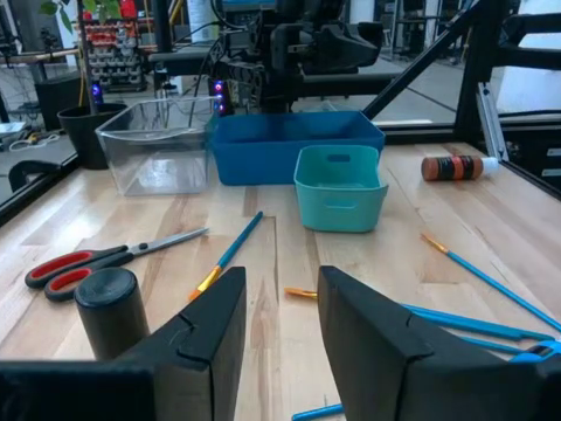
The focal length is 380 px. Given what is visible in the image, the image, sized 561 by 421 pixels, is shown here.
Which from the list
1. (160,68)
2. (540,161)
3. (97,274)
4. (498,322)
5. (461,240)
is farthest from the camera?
(160,68)

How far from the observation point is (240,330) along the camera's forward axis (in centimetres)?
8.7

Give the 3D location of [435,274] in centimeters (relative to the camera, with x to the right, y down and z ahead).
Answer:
(14.6, 6.1, 37.0)

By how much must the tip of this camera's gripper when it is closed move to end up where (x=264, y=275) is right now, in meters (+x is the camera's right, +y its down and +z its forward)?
(-0.017, 0.044, 0.262)

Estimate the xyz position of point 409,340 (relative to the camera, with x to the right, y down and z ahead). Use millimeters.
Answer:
(22, 22, 66)

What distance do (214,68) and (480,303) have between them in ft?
2.422

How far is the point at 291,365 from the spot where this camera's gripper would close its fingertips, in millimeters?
188

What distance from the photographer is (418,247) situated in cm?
41.3

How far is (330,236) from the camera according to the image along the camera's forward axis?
1.428ft

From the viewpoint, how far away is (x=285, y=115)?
704 mm

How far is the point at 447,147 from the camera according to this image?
0.718m

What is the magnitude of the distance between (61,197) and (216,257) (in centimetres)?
31.2

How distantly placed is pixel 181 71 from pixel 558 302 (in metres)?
1.098

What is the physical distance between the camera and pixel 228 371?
0.243 feet

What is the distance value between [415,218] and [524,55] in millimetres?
456

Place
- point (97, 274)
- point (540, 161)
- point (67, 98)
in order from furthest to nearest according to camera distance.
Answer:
point (67, 98), point (540, 161), point (97, 274)

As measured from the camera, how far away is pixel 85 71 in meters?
0.620

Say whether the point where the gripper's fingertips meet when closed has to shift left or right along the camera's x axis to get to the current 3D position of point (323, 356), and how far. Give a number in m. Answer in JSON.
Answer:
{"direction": "right", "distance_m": 0.030}

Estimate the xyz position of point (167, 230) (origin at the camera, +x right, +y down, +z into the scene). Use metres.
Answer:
(-0.138, 0.025, 0.452)

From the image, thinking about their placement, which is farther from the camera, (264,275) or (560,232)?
(560,232)

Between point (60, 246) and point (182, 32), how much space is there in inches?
43.36

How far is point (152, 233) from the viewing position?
0.447 meters

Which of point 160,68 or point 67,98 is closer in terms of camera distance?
point 160,68

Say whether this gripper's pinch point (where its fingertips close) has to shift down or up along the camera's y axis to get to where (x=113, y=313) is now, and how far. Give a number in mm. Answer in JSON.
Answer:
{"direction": "down", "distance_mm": 34}

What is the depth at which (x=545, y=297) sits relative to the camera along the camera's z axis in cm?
33.8
